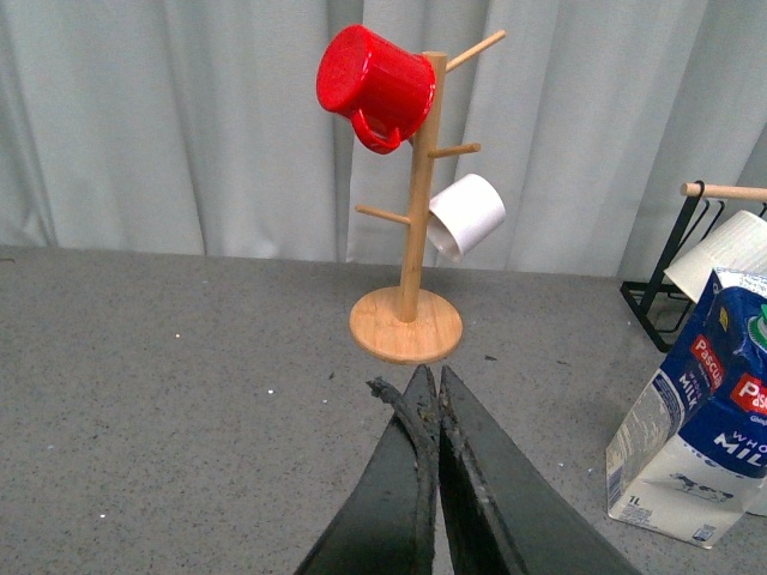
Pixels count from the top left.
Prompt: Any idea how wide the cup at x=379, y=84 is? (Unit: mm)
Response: 93mm

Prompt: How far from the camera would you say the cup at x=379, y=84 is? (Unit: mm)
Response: 351mm

